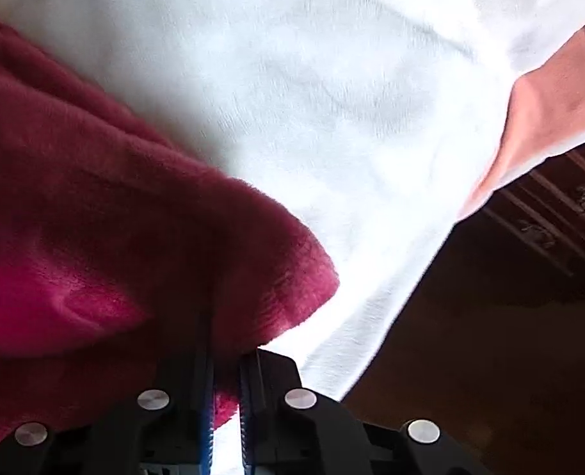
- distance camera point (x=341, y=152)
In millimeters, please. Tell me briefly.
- That's 183 millimeters.
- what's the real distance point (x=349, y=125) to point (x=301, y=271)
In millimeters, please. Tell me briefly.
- Just about 91 millimeters.
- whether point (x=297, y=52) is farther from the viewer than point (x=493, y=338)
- no
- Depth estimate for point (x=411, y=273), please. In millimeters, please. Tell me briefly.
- It's about 257 millimeters away.
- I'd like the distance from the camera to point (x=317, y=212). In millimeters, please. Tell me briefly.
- Roughly 185 millimeters from the viewpoint.
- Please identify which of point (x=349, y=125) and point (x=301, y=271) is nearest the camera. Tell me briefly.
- Going with point (x=301, y=271).
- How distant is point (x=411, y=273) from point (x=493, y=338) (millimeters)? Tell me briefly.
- Close to 763 millimeters.
